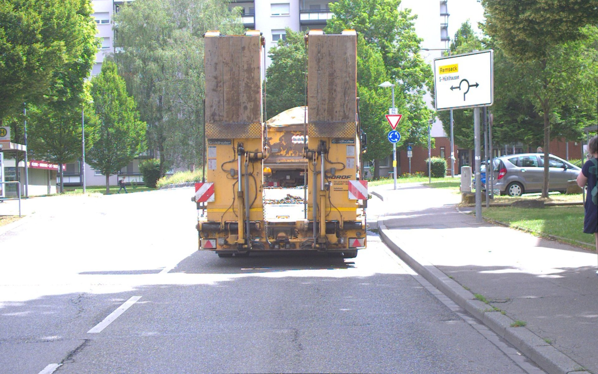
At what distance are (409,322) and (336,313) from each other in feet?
3.20

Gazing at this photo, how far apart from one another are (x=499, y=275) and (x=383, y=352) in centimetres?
518

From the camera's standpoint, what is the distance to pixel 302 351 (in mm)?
8838

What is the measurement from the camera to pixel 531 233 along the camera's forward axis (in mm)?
21053

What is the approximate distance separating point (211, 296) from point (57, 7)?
117ft

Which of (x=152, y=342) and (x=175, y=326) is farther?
(x=175, y=326)

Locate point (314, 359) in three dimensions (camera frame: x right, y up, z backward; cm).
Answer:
(14, -140, -851)

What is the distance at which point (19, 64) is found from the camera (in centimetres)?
4472

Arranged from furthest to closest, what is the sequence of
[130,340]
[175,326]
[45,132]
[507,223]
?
[45,132] > [507,223] > [175,326] > [130,340]

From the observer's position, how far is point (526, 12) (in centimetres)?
2793

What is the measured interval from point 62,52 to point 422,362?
132ft

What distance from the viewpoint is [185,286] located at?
13.9m

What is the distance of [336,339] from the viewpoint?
9596 mm

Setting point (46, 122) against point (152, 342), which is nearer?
point (152, 342)

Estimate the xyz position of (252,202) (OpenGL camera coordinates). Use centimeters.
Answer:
(-65, -27, -1546)

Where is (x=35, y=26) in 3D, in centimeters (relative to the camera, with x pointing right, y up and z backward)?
(-1090, 647, -4446)

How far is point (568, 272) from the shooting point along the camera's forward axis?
13.8 metres

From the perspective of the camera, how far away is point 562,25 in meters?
26.9

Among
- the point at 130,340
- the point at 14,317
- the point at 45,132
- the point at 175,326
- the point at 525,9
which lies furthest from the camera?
the point at 45,132

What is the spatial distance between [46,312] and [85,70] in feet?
144

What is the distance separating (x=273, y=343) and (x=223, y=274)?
239 inches

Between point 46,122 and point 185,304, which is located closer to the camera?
point 185,304

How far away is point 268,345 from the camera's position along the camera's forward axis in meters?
9.21
